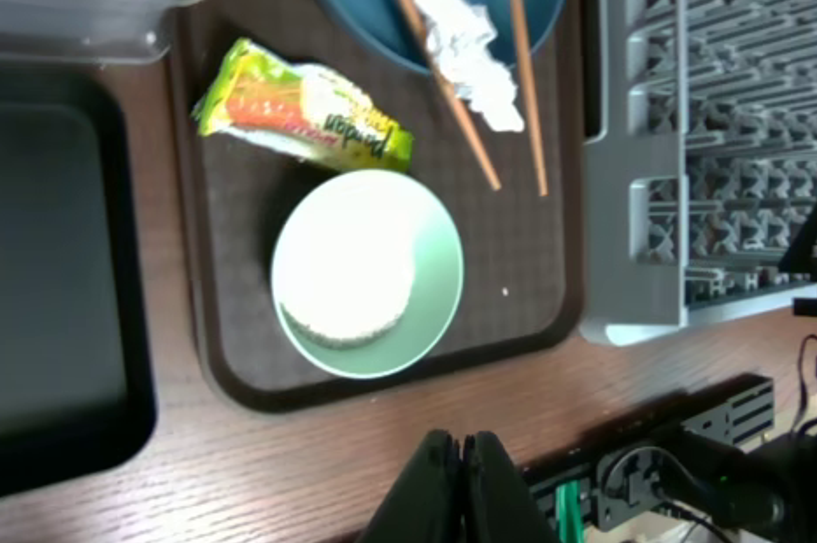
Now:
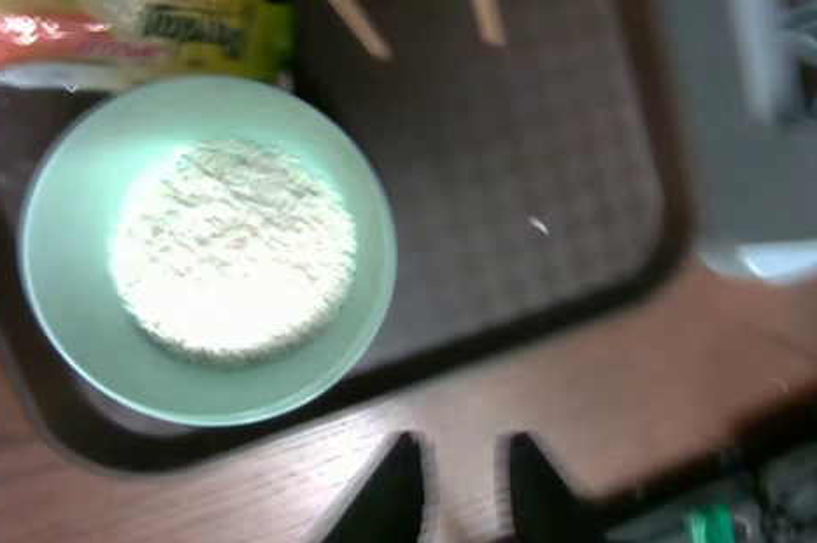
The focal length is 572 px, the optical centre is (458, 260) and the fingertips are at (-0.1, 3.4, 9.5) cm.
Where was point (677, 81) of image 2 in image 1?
[587, 226]
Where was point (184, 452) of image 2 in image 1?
[283, 404]
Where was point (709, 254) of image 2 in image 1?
[586, 326]
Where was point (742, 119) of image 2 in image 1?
[620, 255]
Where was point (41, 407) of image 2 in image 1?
[210, 356]
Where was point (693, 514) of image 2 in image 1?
[559, 484]
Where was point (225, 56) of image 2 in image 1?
[369, 153]
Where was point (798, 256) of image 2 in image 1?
[636, 333]
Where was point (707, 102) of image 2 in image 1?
[602, 242]
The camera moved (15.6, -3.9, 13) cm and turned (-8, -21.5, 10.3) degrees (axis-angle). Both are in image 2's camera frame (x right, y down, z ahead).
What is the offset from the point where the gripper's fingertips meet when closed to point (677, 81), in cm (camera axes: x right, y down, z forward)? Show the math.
Match in image 1: (587, 226)
Lens distortion: small
With the camera's turn undone = (587, 226) rotated by (8, 21.5, -10.3) degrees = (834, 81)
Disparity in x = 834 − 677 = 157 px
Pixels from centre = 834 − 458 = 376 px
Depth = (focal length × move right − pixels from centre × move ahead) ÷ disparity = (572 × 15.6 − 376 × 13) ÷ 157 = (8923.2 − 4888) ÷ 157 = 4035.2 ÷ 157 = 25.7 cm
Right of the camera = (x − centre x) × depth ÷ focal length = (677 − 458) × 25.7 ÷ 572 = 9.8 cm
Down from the camera = (y − centre y) × depth ÷ focal length = (81 − 260) × 25.7 ÷ 572 = -8.0 cm
From the fingertips = (right, down, depth) − fingertips = (9.8, -8.0, 25.7) − (-0.1, 3.4, 9.5) = (9.9, -11.4, 16.2) cm
Between the fingers? no
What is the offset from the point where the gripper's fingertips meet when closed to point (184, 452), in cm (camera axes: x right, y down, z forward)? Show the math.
Match in image 1: (283, 404)
Lens distortion: small
With the camera's turn undone = (283, 404) rotated by (8, 21.5, -10.3) degrees = (523, 326)
Disparity in x = 523 − 184 = 339 px
Pixels from centre = 523 − 458 = 65 px
Depth = (focal length × move right − pixels from centre × move ahead) ÷ disparity = (572 × 15.6 − 65 × 13) ÷ 339 = (8923.2 − 845) ÷ 339 = 8078.2 ÷ 339 = 23.8 cm
Right of the camera = (x − centre x) × depth ÷ focal length = (184 − 458) × 23.8 ÷ 572 = -11.4 cm
Down from the camera = (y − centre y) × depth ÷ focal length = (452 − 260) × 23.8 ÷ 572 = 8.0 cm
From the fingertips = (right, down, depth) − fingertips = (-11.4, 8.0, 23.8) − (-0.1, 3.4, 9.5) = (-11.3, 4.6, 14.3) cm
Between the fingers? no
